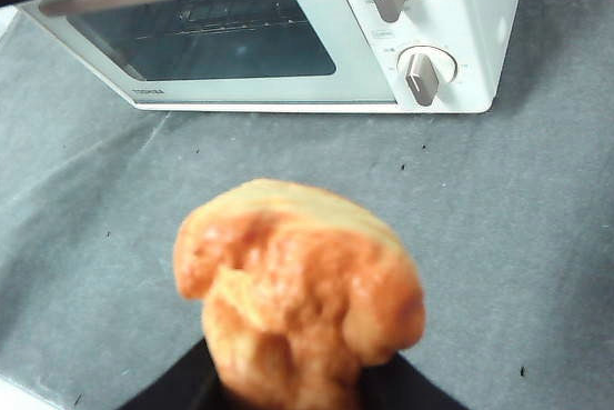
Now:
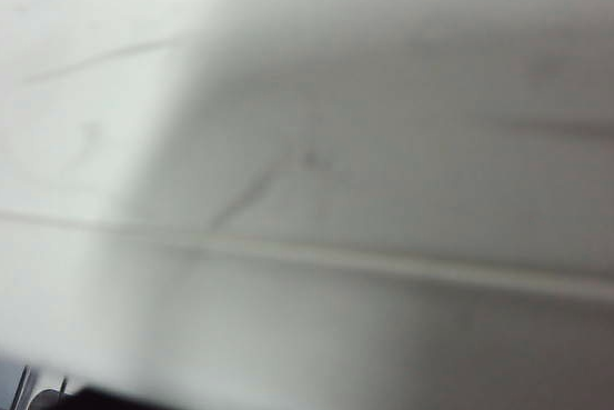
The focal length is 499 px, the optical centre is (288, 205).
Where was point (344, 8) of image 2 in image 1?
out of view
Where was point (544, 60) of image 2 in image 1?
out of view
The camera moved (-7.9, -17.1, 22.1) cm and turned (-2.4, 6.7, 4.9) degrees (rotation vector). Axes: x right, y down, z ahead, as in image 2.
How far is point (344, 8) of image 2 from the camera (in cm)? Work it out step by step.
Match in image 1: out of view, so can't triangulate
Depth ≈ 13.3 cm
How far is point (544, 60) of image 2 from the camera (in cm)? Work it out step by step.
Match in image 1: out of view, so can't triangulate
Depth ≈ 10.8 cm
